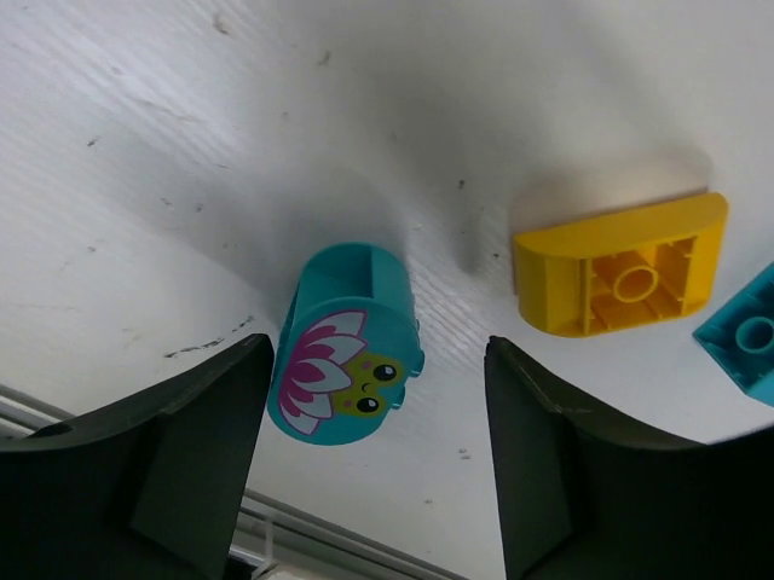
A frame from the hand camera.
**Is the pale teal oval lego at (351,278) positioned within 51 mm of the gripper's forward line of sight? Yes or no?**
yes

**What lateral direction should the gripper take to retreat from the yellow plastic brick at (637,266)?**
left

